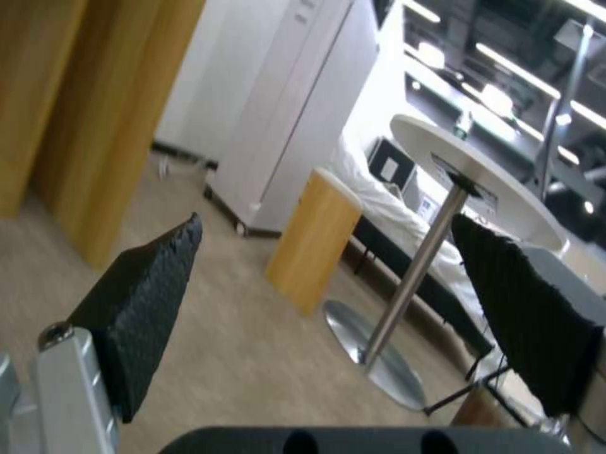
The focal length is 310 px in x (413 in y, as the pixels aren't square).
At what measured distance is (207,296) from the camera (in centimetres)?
90.0

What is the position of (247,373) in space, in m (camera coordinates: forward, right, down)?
(0.763, -0.144, 0.277)

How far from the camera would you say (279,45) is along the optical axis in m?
1.349

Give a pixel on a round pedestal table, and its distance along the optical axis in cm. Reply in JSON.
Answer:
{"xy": [466, 170], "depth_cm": 111.2}

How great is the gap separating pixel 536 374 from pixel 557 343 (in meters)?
0.011

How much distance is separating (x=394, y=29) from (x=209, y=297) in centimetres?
334.5

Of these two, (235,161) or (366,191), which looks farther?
(366,191)

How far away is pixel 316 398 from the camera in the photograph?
869 mm

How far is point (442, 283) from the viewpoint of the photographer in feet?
6.825

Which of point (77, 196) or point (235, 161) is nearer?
point (77, 196)

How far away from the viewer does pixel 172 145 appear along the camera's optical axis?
5.284 ft

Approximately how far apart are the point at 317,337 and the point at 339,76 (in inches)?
35.17

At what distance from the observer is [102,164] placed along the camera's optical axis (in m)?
0.677

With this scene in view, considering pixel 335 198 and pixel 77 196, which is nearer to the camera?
pixel 77 196

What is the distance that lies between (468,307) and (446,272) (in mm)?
228

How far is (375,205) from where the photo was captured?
7.396 ft

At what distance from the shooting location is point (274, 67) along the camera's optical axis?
53.35 inches

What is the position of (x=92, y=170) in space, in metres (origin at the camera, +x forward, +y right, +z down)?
(0.686, -0.484, -0.095)
